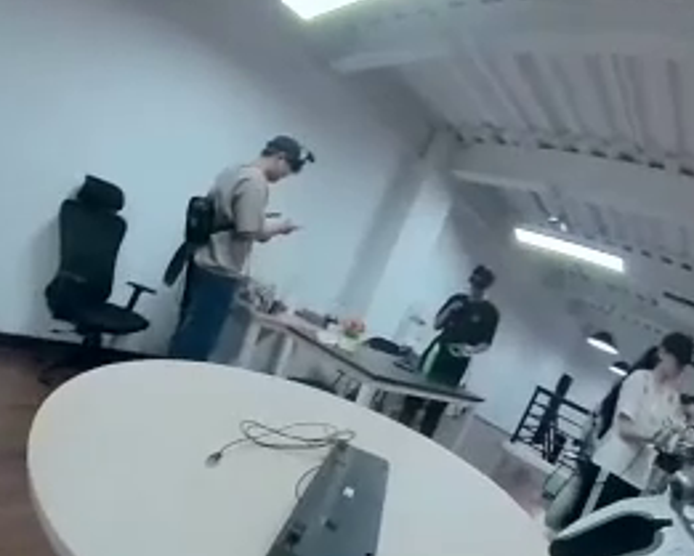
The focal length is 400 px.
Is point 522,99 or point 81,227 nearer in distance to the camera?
point 81,227

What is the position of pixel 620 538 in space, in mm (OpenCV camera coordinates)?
(219, 198, 226)

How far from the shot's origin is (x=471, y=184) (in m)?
4.138

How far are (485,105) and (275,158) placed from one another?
176.5 cm

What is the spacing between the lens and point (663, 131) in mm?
2086

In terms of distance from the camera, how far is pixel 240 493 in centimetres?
45.2

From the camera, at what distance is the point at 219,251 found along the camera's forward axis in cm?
216.3

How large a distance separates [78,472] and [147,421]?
0.187m

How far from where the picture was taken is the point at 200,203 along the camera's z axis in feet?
7.345

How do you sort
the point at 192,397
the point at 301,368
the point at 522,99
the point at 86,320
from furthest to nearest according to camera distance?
the point at 301,368
the point at 522,99
the point at 86,320
the point at 192,397

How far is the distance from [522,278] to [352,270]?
7.227ft

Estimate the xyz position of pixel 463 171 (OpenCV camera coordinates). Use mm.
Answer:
(1018, -999, 3698)

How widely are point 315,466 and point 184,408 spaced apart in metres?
0.248

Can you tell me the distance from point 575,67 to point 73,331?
3.238 m

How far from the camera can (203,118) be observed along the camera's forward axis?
2679 mm

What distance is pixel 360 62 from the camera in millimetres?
2864

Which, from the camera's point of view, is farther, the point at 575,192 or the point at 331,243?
the point at 331,243

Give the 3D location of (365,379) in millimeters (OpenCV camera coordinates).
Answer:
(75, 438, 1751)

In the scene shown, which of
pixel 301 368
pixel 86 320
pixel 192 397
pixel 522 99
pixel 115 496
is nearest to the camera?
pixel 115 496

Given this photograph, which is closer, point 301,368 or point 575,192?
point 575,192

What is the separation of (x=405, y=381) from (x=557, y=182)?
2130mm

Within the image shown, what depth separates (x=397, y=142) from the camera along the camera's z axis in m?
3.668

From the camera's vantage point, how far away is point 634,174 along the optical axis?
2515 millimetres
